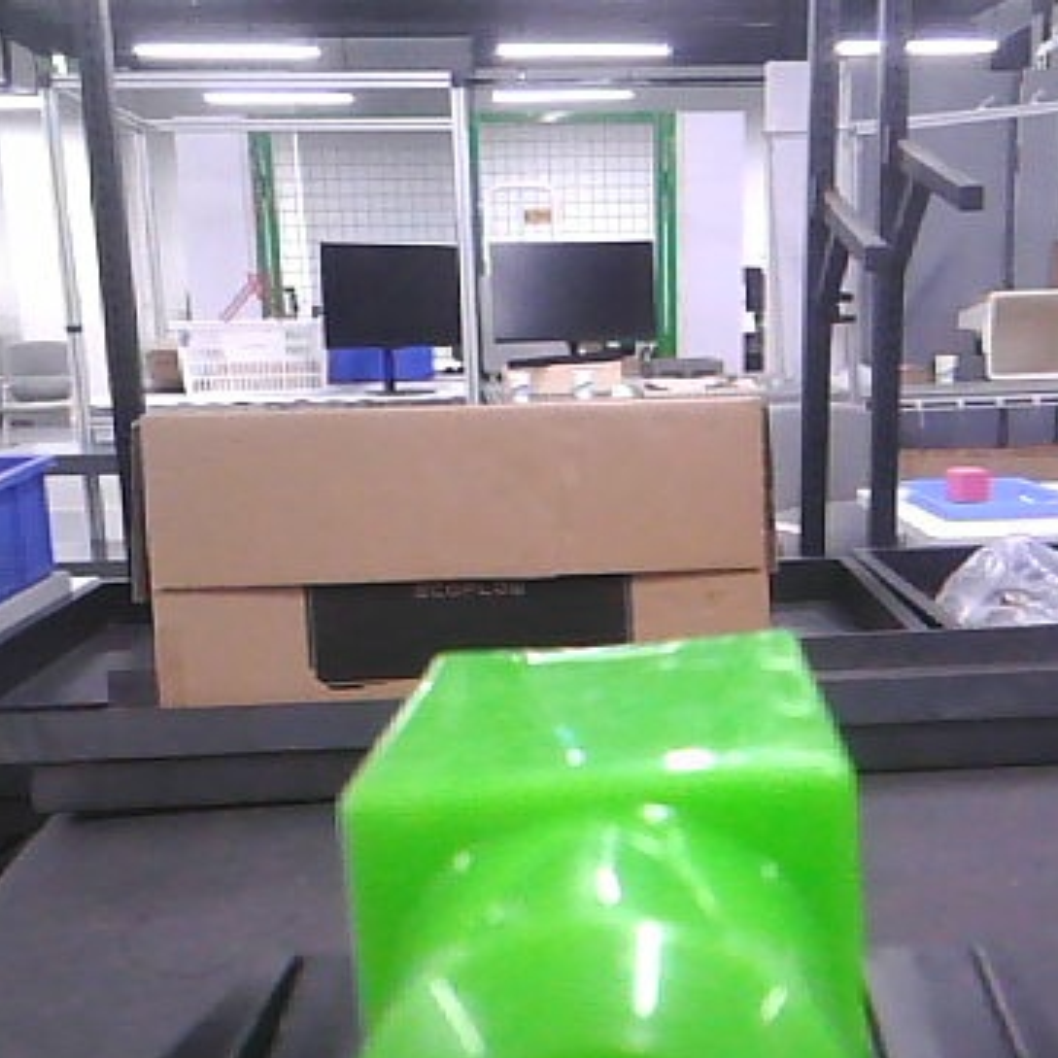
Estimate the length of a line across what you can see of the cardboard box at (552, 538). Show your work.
Actual span: about 44.8 cm
Edges: (150, 559), (770, 527)
Apparent span = sqrt((770 - 150)^2 + (559 - 527)^2) = 621 px
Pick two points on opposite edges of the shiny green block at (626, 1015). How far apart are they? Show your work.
Actual span: about 3.0 cm
Edges: (359, 1015), (867, 1015)
Apparent span = 867 - 359 = 508 px
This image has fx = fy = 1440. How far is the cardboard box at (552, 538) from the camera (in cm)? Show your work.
Depth = focal length * actual span / apparent span = 1440 * 44.8 / 621 = 103.9 cm
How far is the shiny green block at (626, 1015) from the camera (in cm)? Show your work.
Depth = focal length * actual span / apparent span = 1440 * 3.0 / 508 = 8.5 cm
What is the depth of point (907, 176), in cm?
176.1
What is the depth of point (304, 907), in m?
0.886
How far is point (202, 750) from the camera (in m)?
1.031
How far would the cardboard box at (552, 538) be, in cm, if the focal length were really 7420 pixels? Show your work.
Depth = focal length * actual span / apparent span = 7420 * 44.8 / 621 = 535.3 cm
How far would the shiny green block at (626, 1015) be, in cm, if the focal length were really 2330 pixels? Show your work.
Depth = focal length * actual span / apparent span = 2330 * 3.0 / 508 = 13.8 cm
